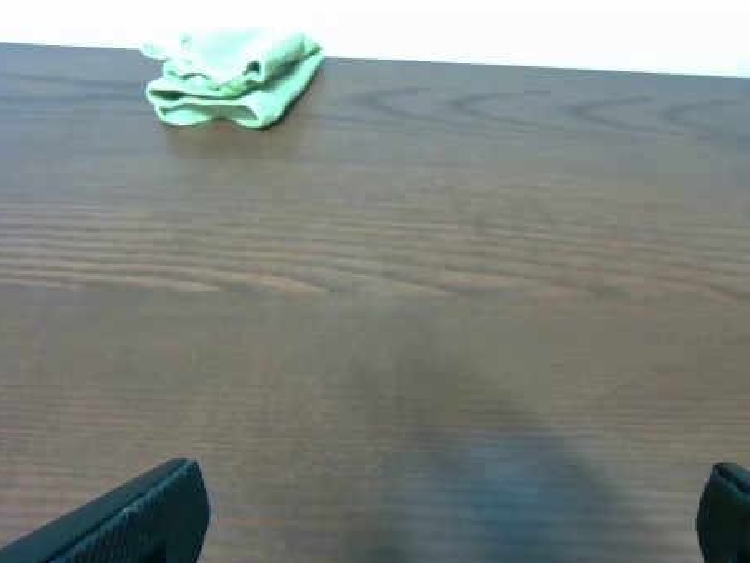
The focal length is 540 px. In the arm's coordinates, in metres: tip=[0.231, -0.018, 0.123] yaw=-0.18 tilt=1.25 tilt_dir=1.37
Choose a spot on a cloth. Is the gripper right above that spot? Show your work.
Cloth: pixel (236, 72)
Where the gripper would land: below the picture
Offset right in the picture ≈ -0.164 m
Offset up in the picture ≈ 0.388 m
Picture right, in the arm's axes = (cos(yaw), sin(yaw)) = (cos(-0.18), sin(-0.18)) = (0.984, -0.179)
Picture up, in the arm's axes = (-sin(yaw), cos(yaw)) = (0.179, 0.984)
Move = offset right * picture right + offset up * picture up = -0.164 * (0.984, -0.179) + 0.388 * (0.179, 0.984) = (-0.092, 0.411) m
Goal = tip + move = (0.231, -0.018) + (-0.092, 0.411) = (0.139, 0.393) m
Length of the move = sqrt((-0.092)^2 + 0.411^2) = 0.421 m
Lined up (within 0.02 m)? 0.421 >= 0.02, so no
